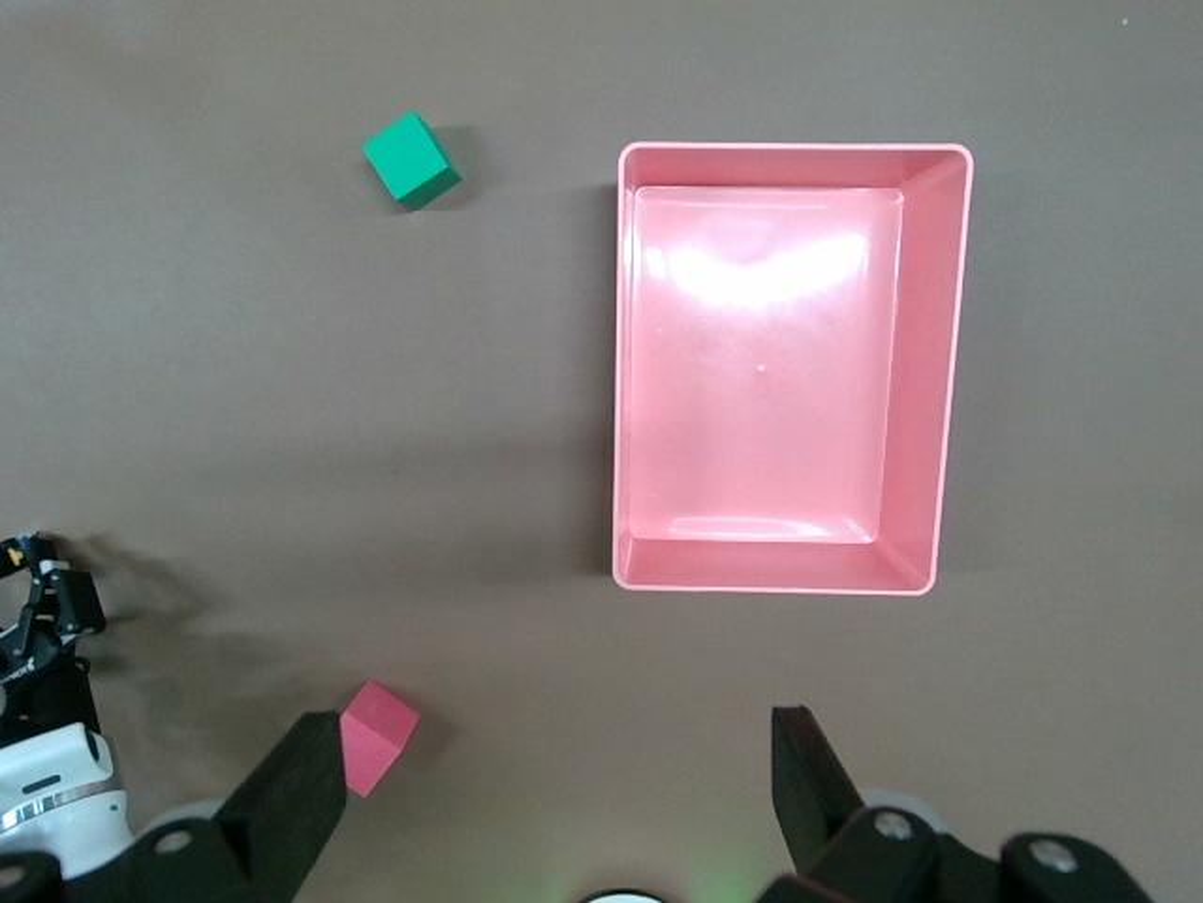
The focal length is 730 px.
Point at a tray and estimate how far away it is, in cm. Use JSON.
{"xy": [940, 377], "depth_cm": 52.7}
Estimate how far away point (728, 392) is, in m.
0.619
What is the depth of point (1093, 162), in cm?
57.2
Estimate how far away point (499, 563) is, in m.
0.655
